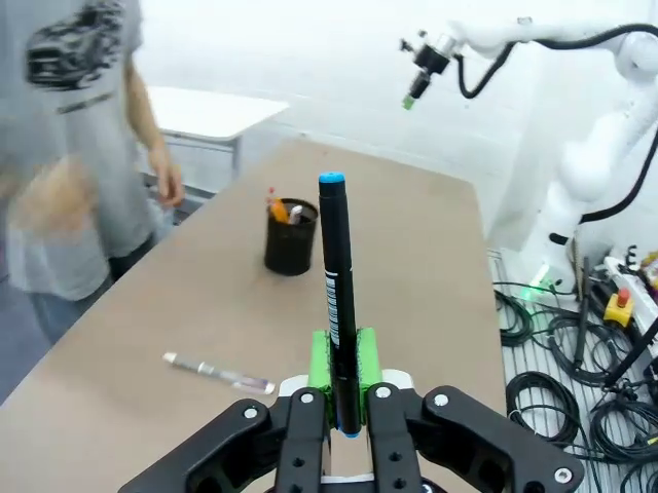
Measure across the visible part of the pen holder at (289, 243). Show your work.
Actual span ≈ 7.1 cm
Edge pixels: (267, 233), (312, 240)
Span in the image = sqrt((312 - 267)^2 + (240 - 233)^2) = 46 px
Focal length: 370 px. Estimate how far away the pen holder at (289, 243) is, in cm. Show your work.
Distance = focal length * actual span / span in the image = 370 * 7.1 / 46 = 57.1 cm
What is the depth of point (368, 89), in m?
1.890
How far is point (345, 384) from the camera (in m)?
0.132
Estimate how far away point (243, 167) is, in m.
2.378
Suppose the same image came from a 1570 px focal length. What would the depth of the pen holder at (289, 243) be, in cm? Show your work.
Distance = focal length * actual span / span in the image = 1570 * 7.1 / 46 = 242.3 cm
